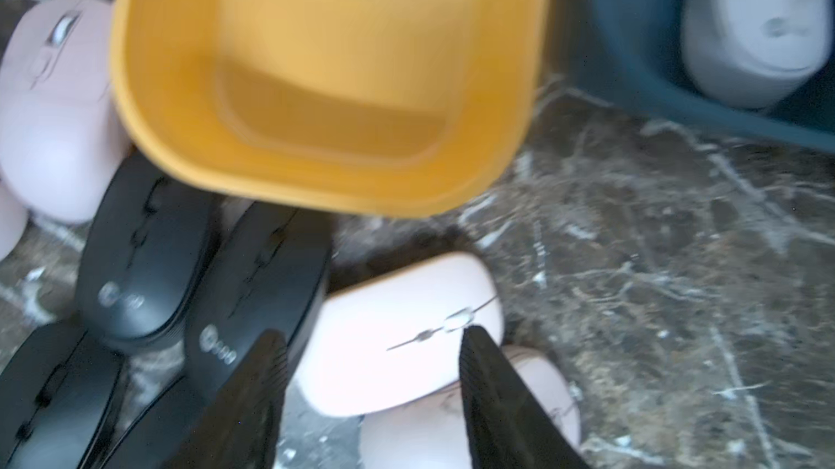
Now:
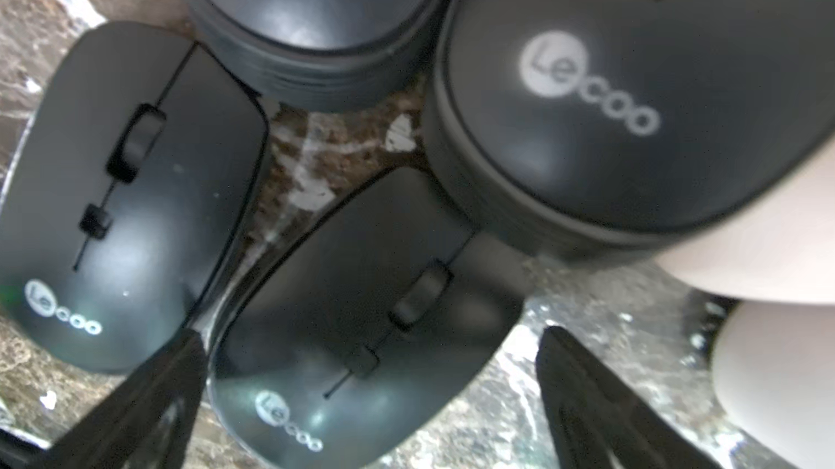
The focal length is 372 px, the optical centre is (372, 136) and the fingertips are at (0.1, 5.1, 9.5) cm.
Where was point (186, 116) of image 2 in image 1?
[79, 366]
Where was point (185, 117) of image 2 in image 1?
[78, 367]
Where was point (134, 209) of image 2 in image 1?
[47, 420]
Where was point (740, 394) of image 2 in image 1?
out of view
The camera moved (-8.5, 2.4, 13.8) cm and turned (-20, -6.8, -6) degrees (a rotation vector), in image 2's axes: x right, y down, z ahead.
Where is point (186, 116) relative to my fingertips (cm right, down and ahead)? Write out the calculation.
Same point in image 1: (79, 366)
Lens distortion: small, but non-square pixels can throw off triangulation
Estimated depth: about 8.5 cm
Right of the camera = (x - centre x) * depth / focal length = (186 - 372) * 8.5 / 372 = -4.2 cm
Down from the camera = (y - centre y) * depth / focal length = (116 - 136) * 8.5 / 372 = -0.5 cm
From the fingertips = (right, down, depth) - fingertips = (-4.2, -0.5, 8.5) - (0.1, 5.1, 9.5) = (-4.3, -5.6, -1.0) cm
If I closed now, would that point be between the fingertips? no
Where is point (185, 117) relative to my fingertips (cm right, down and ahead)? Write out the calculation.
Same point in image 1: (78, 367)
Lens distortion: small, but non-square pixels can throw off triangulation
Estimated depth: about 8.5 cm
Right of the camera = (x - centre x) * depth / focal length = (185 - 372) * 8.5 / 372 = -4.3 cm
Down from the camera = (y - centre y) * depth / focal length = (117 - 136) * 8.5 / 372 = -0.4 cm
From the fingertips = (right, down, depth) - fingertips = (-4.3, -0.4, 8.5) - (0.1, 5.1, 9.5) = (-4.4, -5.5, -1.0) cm
If I closed now, would that point be between the fingertips? no
